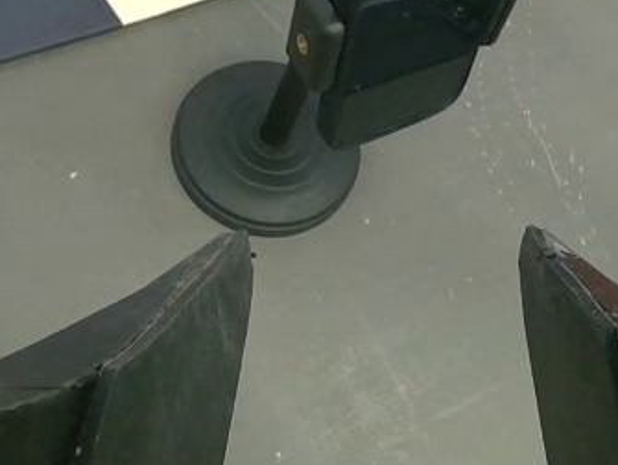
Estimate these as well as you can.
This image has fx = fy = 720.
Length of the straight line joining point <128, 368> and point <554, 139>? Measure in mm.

463 mm

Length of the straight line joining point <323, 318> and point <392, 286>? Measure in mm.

46 mm

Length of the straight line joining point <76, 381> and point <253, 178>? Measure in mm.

340 mm

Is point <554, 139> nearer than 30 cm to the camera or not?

no

